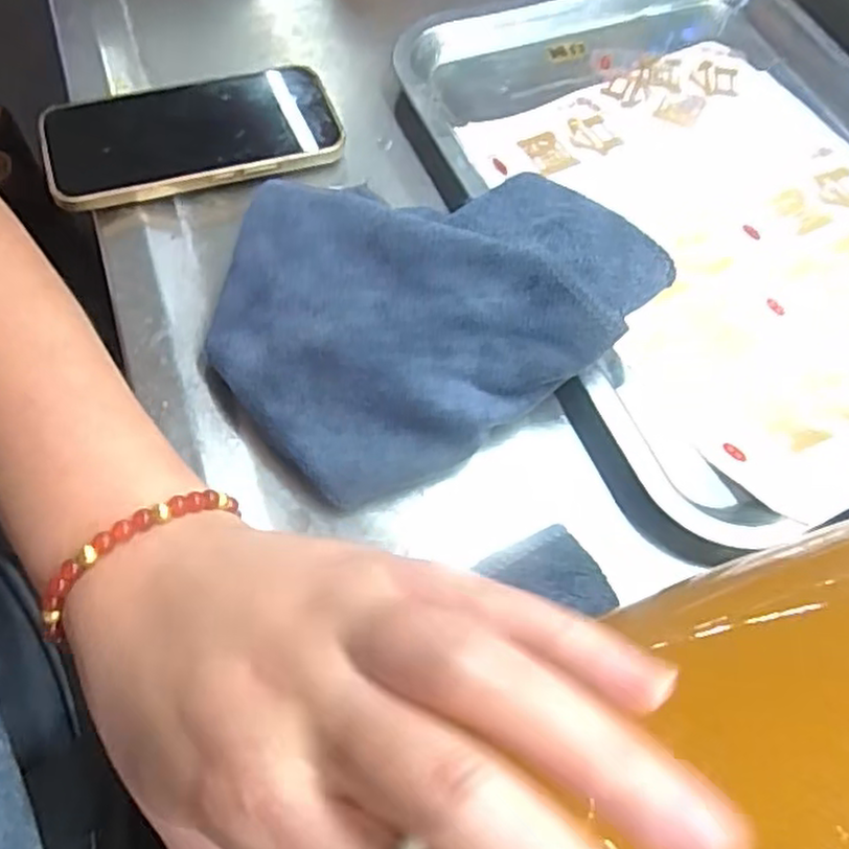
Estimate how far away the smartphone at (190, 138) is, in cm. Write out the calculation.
Edge pixels: (43, 165), (336, 111)
Actual span across the line of sight: about 16.3 cm
Span in pixels = sqrt((336 - 43)^2 + (165 - 111)^2) = 298 px
Focal length: about 730 px
Depth = focal length * actual span / span in pixels = 730 * 16.3 / 298 = 39.9 cm
